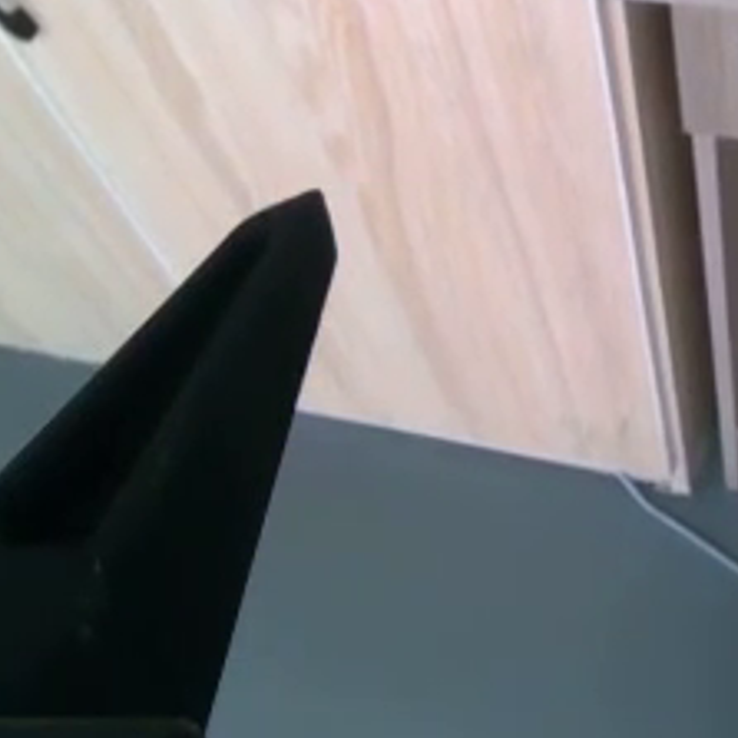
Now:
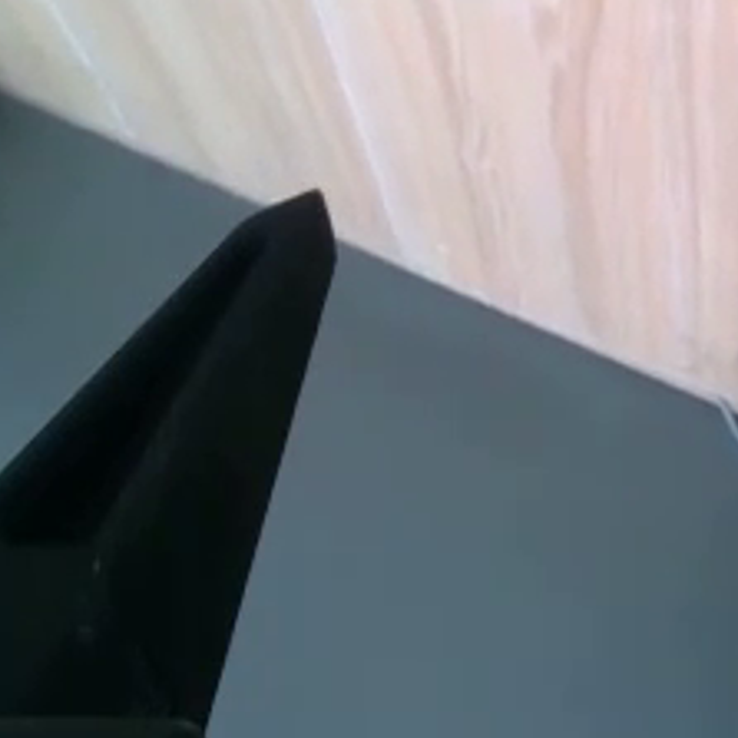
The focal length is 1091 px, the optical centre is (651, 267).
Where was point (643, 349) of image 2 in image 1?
[524, 439]
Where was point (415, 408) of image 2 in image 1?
[302, 547]
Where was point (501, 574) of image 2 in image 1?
[425, 704]
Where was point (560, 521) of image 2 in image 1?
[477, 632]
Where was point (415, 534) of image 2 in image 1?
[327, 683]
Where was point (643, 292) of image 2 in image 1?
[509, 387]
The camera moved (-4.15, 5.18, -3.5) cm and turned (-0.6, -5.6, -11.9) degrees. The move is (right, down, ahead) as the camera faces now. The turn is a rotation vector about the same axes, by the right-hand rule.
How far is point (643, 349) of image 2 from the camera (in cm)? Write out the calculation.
In image 1: (524, 439)
Lens distortion: small
Corrected for the turn = (524, 439) rotated by (0.6, 5.6, 11.9) degrees = (599, 407)
Disparity in y = 407 − 349 = 58 px
Pixels from centre = 407 − 267 = 140 px
Depth = (focal length × move down − pixels from centre × move ahead) ÷ disparity = (1091 × 5.18 − 140 × (-3.5)) ÷ 58 = (5651.38 − (-490)) ÷ 58 = 6141.38 ÷ 58 = 105.9 cm
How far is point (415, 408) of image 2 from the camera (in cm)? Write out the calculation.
In image 1: (302, 547)
Lens distortion: small
Corrected for the turn = (302, 547) rotated by (0.6, 5.6, 11.9) degrees = (369, 463)
Disparity in y = 463 − 408 = 55 px
Pixels from centre = 463 − 267 = 196 px
Depth = (focal length × move down − pixels from centre × move ahead) ÷ disparity = (1091 × 5.18 − 196 × (-3.5)) ÷ 55 = (5651.38 − (-686)) ÷ 55 = 6337.38 ÷ 55 = 115.2 cm
